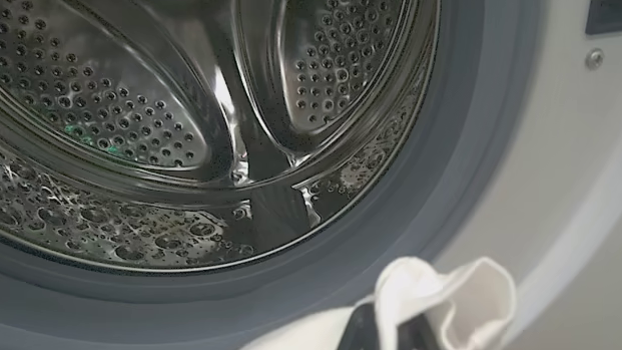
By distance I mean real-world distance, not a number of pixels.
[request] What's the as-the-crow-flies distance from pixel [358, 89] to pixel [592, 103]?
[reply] 29.7 centimetres
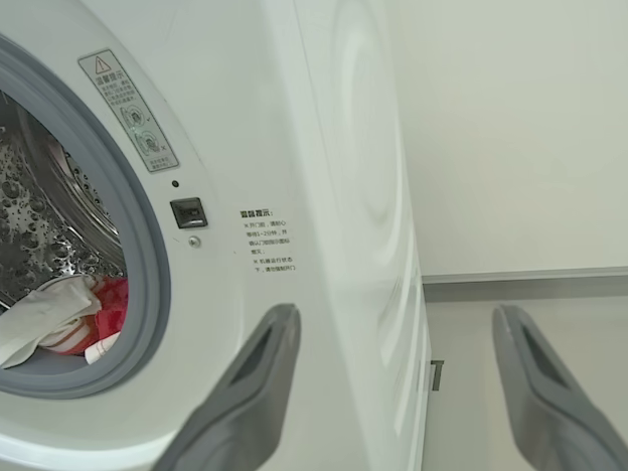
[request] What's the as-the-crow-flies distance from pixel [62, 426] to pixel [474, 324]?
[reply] 64.8 centimetres
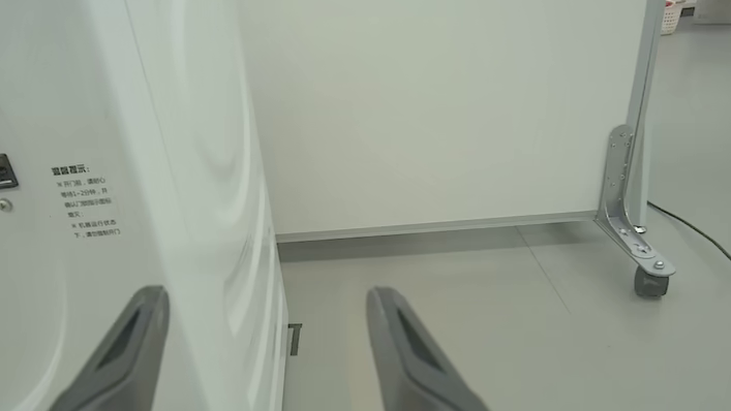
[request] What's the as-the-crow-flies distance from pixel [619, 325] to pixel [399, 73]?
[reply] 46.0 centimetres
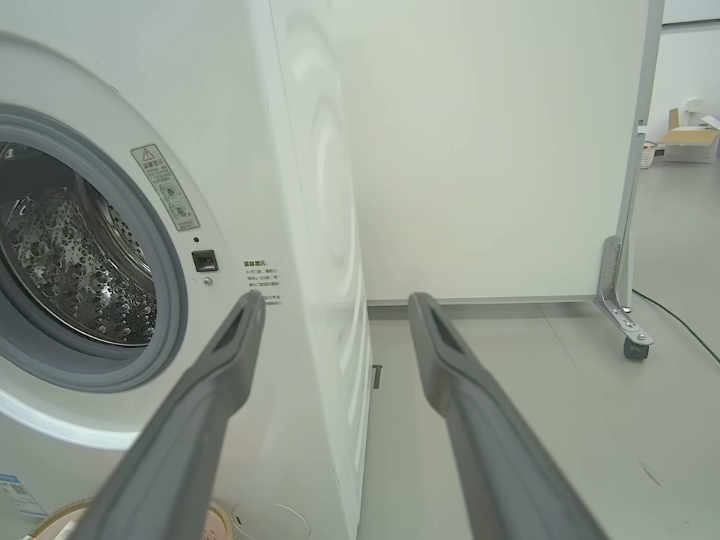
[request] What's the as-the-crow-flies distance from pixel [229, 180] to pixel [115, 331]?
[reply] 30.9 centimetres
